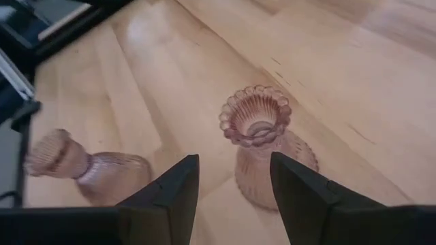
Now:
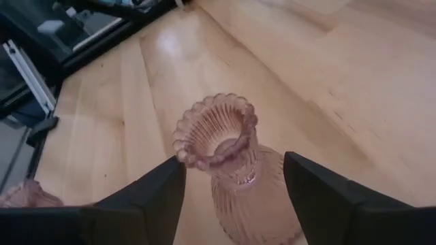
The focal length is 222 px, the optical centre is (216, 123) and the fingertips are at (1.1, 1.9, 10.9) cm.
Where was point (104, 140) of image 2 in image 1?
[93, 115]
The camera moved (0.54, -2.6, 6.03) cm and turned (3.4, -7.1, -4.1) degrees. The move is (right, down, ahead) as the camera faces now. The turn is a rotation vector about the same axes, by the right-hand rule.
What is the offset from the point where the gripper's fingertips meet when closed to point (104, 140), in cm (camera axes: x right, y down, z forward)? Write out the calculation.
In image 1: (93, 115)
Lens distortion: small
Without the rotation = (93, 115) rotated by (-3.4, 7.1, 4.1) degrees = (127, 121)
Parallax in x = 127 - 104 = 23 px
Pixels from centre = 127 - 216 = -89 px
Depth = (focal length × move right - pixels from centre × move ahead) / parallax = (222 × 0.54 - (-89) × 6.03) / 23 = (119.88 - (-536.67)) / 23 = 656.55 / 23 = 28.5 cm
Right of the camera = (x - centre x) × depth / focal length = (104 - 216) × 28.5 / 222 = -14.4 cm
Down from the camera = (y - centre y) × depth / focal length = (140 - 123) × 28.5 / 222 = 2.2 cm
Offset = (right, down, depth) - fingertips = (-14.4, 2.2, 28.5) - (1.1, 1.9, 10.9) = (-15.5, 0.3, 17.6) cm
Between the fingers? no
